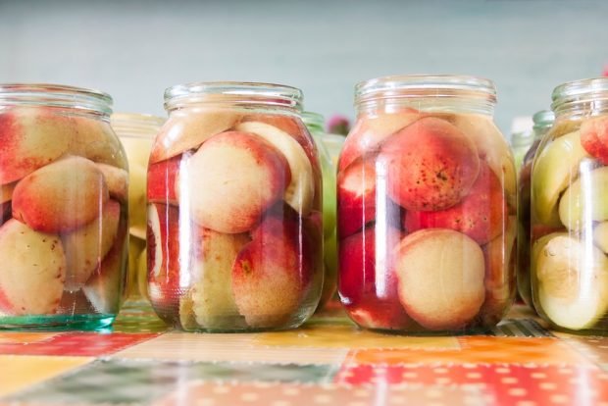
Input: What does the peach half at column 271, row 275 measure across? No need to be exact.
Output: approx. 0.05 m
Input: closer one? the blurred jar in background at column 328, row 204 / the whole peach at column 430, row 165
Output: the whole peach
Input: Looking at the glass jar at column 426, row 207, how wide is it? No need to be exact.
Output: approx. 0.11 m
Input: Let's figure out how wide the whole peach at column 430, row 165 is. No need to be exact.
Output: approx. 0.06 m
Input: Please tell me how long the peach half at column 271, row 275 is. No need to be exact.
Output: approx. 0.07 m
